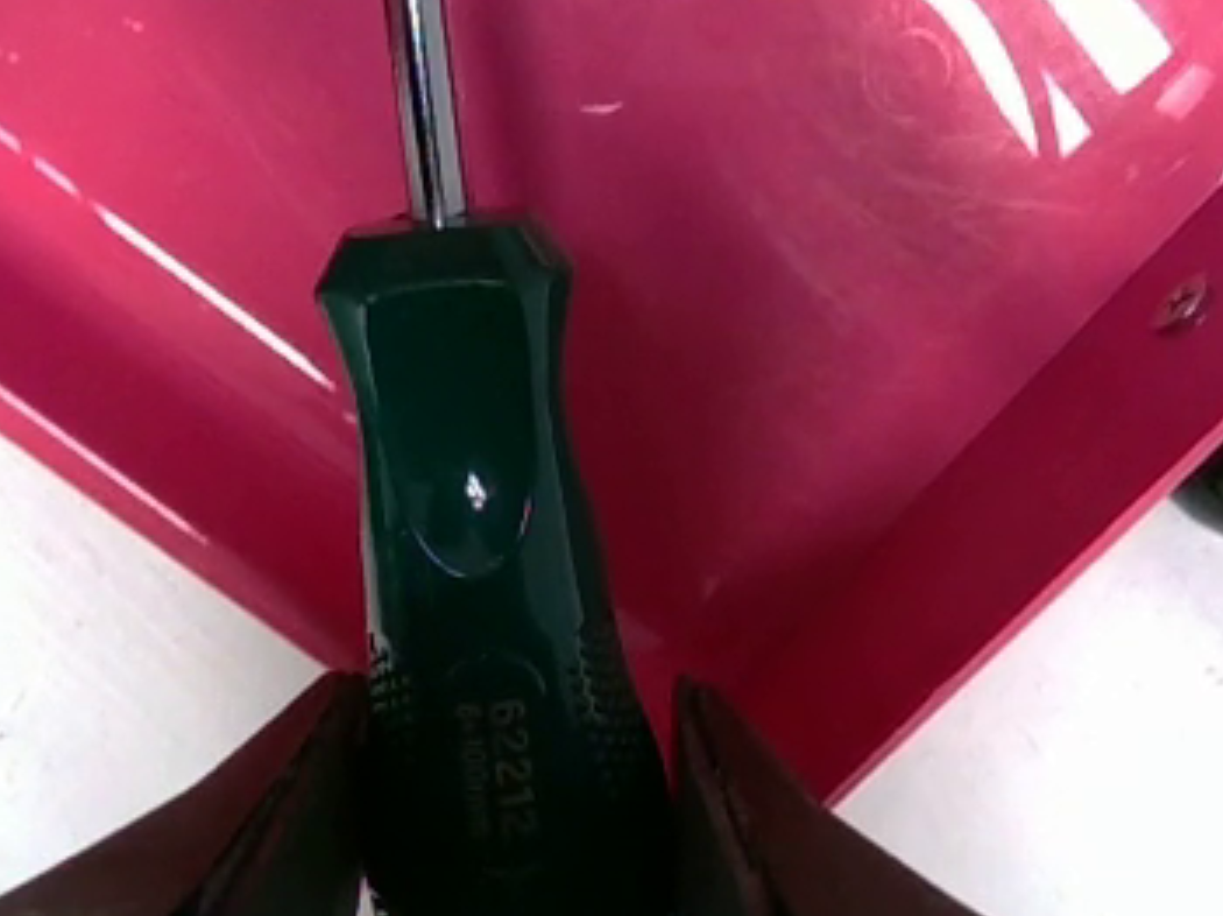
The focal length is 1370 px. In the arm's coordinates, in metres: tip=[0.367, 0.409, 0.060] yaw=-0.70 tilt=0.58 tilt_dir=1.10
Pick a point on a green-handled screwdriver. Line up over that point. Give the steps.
Green-handled screwdriver: at (515, 830)
Spot straight below the gripper: (523, 708)
Error right in the picture ≈ 0.004 m
Error up in the picture ≈ 0.000 m
Picture right, in the arm's axes = (cos(yaw), sin(yaw)) = (cos(-0.70), sin(-0.70)) = (0.765, -0.644)
Picture up, in the arm's axes = (-sin(yaw), cos(yaw)) = (0.644, 0.765)
Move = error right × picture right + error up × picture up = 0.004 × (0.765, -0.644) + 0.000 × (0.644, 0.765) = (0.003, -0.003) m
New position = tip + move = (0.367, 0.409) + (0.003, -0.003) = (0.370, 0.406) m
Distance to move = √(0.003² + (-0.003)²) = 0.004 m
Already lined up (within 0.02 m)? 0.004 < 0.02, so yes
